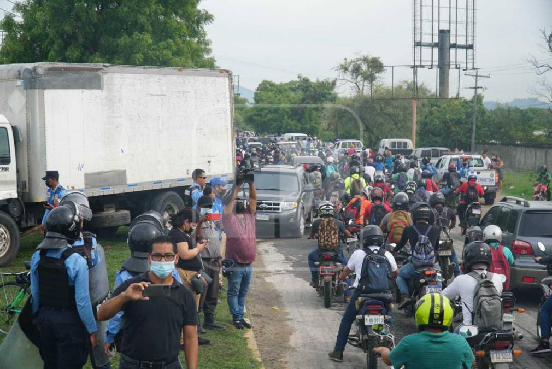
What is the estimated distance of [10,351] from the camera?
235 inches

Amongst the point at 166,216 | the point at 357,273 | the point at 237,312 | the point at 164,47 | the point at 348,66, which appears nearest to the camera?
the point at 357,273

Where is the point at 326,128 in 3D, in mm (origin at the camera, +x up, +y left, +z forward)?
(2930, -2657, 37562)

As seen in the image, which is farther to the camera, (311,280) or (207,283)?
(311,280)

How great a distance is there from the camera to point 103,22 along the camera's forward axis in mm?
21438

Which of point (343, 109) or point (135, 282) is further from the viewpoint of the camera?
point (343, 109)

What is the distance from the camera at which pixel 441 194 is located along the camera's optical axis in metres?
13.3

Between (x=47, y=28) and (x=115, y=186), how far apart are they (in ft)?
29.3

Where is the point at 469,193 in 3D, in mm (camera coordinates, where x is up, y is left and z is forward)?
(-211, -4685, 17281)

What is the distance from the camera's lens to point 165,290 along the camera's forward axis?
463cm

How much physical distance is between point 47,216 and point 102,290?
78 centimetres

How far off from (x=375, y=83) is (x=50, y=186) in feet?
112

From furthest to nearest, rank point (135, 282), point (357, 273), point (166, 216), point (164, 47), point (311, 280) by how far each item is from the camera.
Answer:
point (164, 47) > point (166, 216) > point (311, 280) > point (357, 273) > point (135, 282)

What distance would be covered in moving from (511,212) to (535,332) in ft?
8.34

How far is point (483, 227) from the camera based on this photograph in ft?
41.4

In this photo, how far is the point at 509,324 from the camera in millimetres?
7422

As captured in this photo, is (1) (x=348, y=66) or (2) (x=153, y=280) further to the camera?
(1) (x=348, y=66)

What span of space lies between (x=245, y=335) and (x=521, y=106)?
55.8m

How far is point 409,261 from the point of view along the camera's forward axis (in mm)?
10133

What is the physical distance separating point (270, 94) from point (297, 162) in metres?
5.60

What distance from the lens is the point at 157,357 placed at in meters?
4.64

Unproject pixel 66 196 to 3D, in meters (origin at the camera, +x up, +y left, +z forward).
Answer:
(-0.13, 2.24, 7.66)

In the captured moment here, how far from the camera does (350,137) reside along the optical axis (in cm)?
4556
